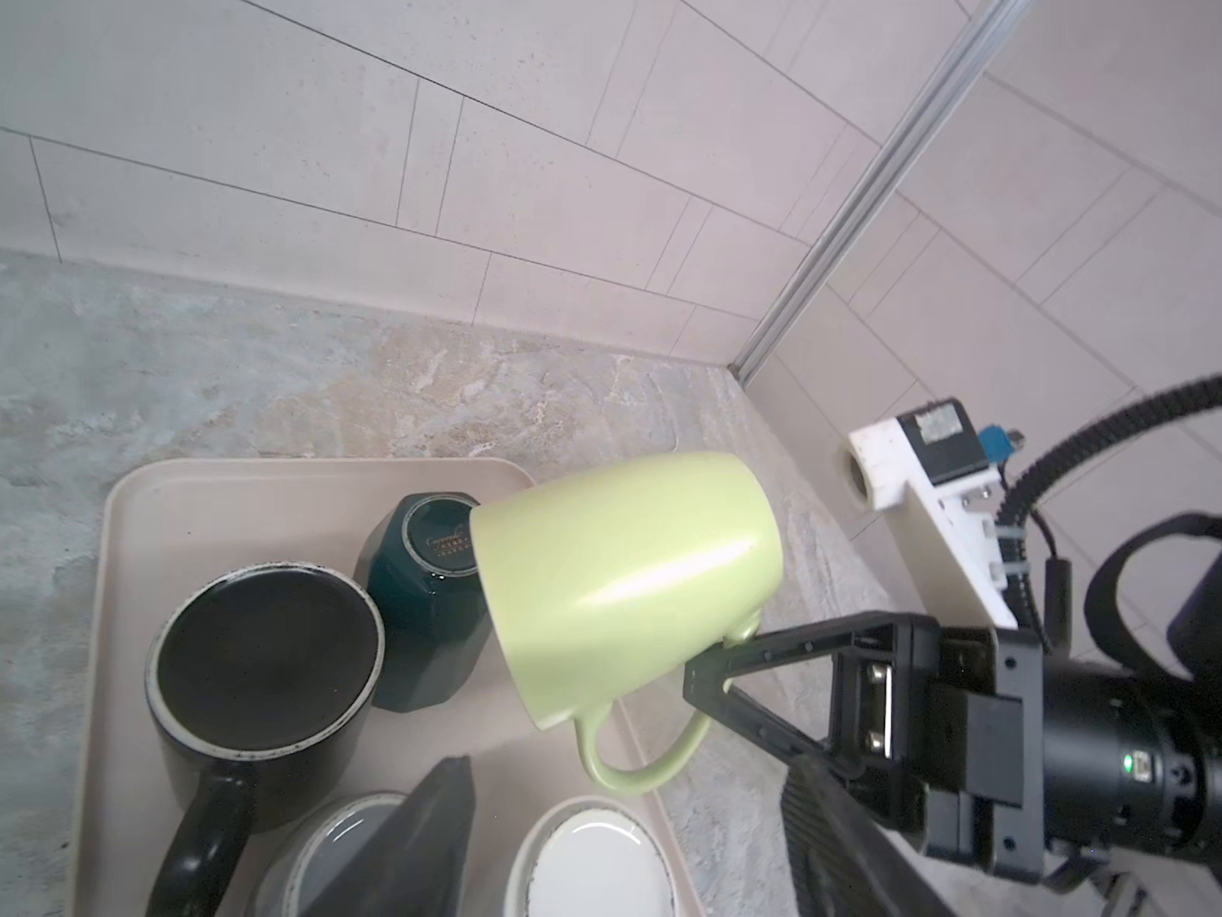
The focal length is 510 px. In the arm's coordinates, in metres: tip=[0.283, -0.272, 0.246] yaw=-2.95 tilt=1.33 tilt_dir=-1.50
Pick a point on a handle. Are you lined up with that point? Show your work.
Handle: at (211, 835)
Where the gripper would land if lowered straight down: below the image
Gap right in the image ≈ -0.081 m
Gap up in the image ≈ 0.016 m
Image right, in the arm's axes = (cos(yaw), sin(yaw)) = (cos(-2.95), sin(-2.95)) = (-0.982, -0.190)
Image up, in the arm's axes = (-sin(yaw), cos(yaw)) = (0.190, -0.982)
Move = gap right · image right + gap up · image up = -0.081 · (-0.982, -0.190) + 0.016 · (0.190, -0.982) = (0.083, 0.000) m
New position = tip + move = (0.283, -0.272) + (0.083, 0.000) = (0.366, -0.272) m
Distance to move = √(0.083² + 0.000²) = 0.083 m
Lined up (within 0.02 m)? 0.083 ≥ 0.02, so no
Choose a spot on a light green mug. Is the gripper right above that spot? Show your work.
Light green mug: at (629, 562)
Where the gripper would land if lowered straight down: below the image
Gap right in the image ≈ 0.014 m
Gap up in the image ≈ 0.071 m
Image right, in the arm's axes = (cos(yaw), sin(yaw)) = (cos(-2.95), sin(-2.95)) = (-0.982, -0.190)
Image up, in the arm's axes = (-sin(yaw), cos(yaw)) = (0.190, -0.982)
Move = gap right · image right + gap up · image up = 0.014 · (-0.982, -0.190) + 0.071 · (0.190, -0.982) = (0.000, -0.072) m
New position = tip + move = (0.283, -0.272) + (0.000, -0.072) = (0.283, -0.344) m
Distance to move = √(0.000² + (-0.072)²) = 0.072 m
Lined up (within 0.02 m)? 0.072 ≥ 0.02, so no
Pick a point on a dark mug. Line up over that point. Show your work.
Dark mug: at (267, 654)
Where the gripper would land if lowered straight down: below the image
Gap right in the image ≈ -0.089 m
Gap up in the image ≈ 0.069 m
Image right, in the arm's axes = (cos(yaw), sin(yaw)) = (cos(-2.95), sin(-2.95)) = (-0.982, -0.190)
Image up, in the arm's axes = (-sin(yaw), cos(yaw)) = (0.190, -0.982)
Move = gap right · image right + gap up · image up = -0.089 · (-0.982, -0.190) + 0.069 · (0.190, -0.982) = (0.101, -0.051) m
New position = tip + move = (0.283, -0.272) + (0.101, -0.051) = (0.384, -0.323) m
Distance to move = √(0.101² + (-0.051)²) = 0.113 m
Lined up before the move (within 0.02 m)? 0.113 ≥ 0.02, so no
